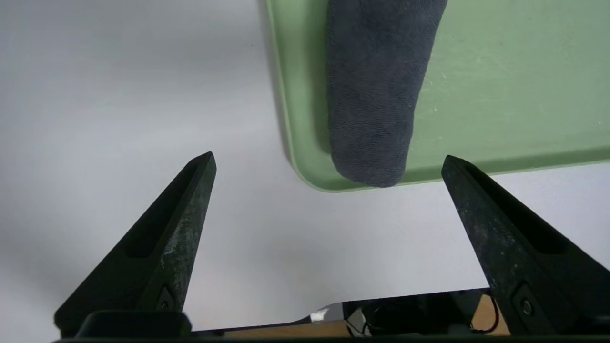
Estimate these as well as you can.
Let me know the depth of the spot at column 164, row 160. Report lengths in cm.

The depth is 25.0 cm.

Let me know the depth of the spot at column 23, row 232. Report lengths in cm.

The depth is 27.8 cm.

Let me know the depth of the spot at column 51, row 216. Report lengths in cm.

The depth is 27.1 cm.

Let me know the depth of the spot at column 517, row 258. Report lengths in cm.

The depth is 7.8 cm.

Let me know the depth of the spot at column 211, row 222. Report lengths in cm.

The depth is 27.6 cm.

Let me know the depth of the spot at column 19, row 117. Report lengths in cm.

The depth is 23.4 cm.

